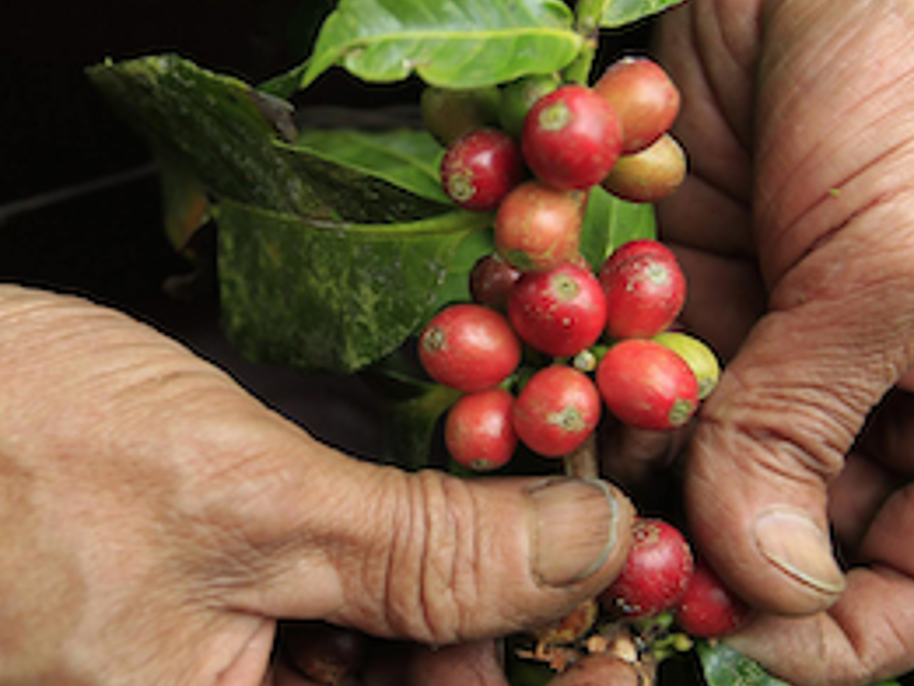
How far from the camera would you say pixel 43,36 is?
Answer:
35.0 cm
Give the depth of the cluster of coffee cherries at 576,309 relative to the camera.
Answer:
25.0 cm
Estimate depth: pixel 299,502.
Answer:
24.3 cm
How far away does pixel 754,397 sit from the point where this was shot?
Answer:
27.7 cm
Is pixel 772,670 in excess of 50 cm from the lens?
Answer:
nope
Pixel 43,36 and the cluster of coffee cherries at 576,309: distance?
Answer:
14.5 cm
